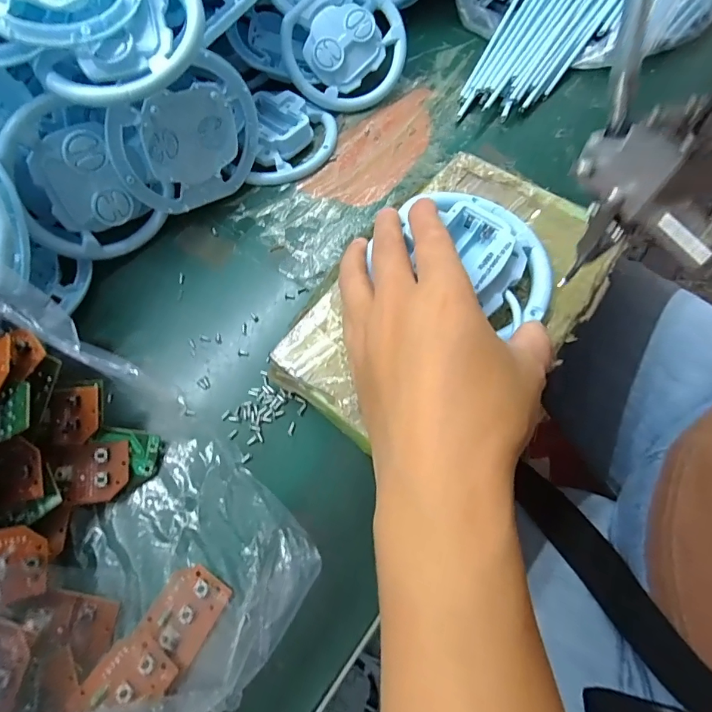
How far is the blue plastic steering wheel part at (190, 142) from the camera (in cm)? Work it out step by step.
Endpoints: (119, 177), (251, 95)
Actual span ≈ 10.7 cm
Span in pixels = sqrt((251 - 119)^2 + (177 - 95)^2) = 155 px
Focal length ≈ 430 px
Depth = focal length * actual span / span in pixels = 430 * 10.7 / 155 = 29.7 cm
